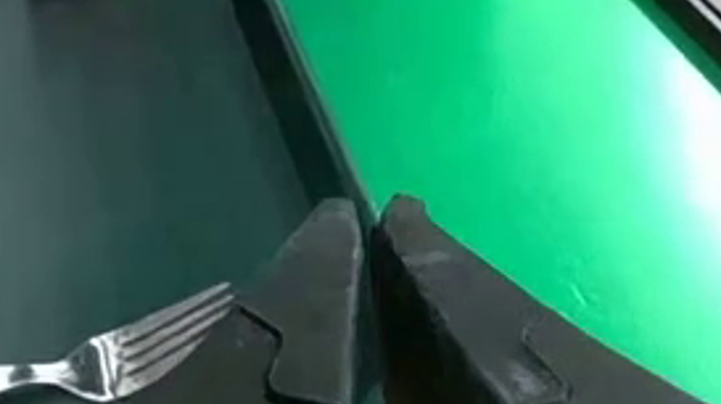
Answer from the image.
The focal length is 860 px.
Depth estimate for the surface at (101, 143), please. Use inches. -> The camera is separated from the surface at (101, 143) by 16.2 inches.
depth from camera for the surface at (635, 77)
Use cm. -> Seen from the camera, the surface at (635, 77) lies at a depth of 51.8 centimeters.
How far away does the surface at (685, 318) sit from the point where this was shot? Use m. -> The surface at (685, 318) sits 0.400 meters from the camera.
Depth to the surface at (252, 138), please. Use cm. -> The estimated depth of the surface at (252, 138) from the camera is 43.0 centimeters.
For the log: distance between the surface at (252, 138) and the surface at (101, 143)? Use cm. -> In the real scene, the surface at (252, 138) and the surface at (101, 143) are separated by 7.4 centimeters, point to point.
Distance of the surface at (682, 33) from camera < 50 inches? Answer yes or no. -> yes
